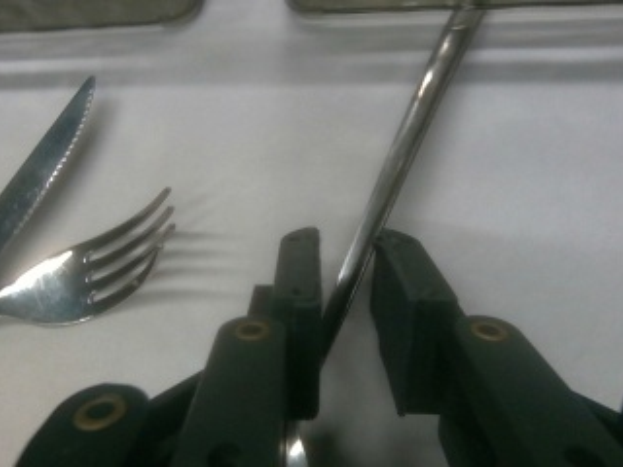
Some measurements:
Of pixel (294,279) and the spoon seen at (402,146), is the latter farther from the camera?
Yes
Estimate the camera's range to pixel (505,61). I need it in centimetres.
About 12.4 centimetres from the camera.
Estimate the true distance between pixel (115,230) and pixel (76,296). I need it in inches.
0.9 inches
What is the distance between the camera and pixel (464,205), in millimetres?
It's about 114 millimetres away.
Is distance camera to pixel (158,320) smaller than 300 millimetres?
Yes
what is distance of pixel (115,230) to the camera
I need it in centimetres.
Estimated at 12.8 centimetres.
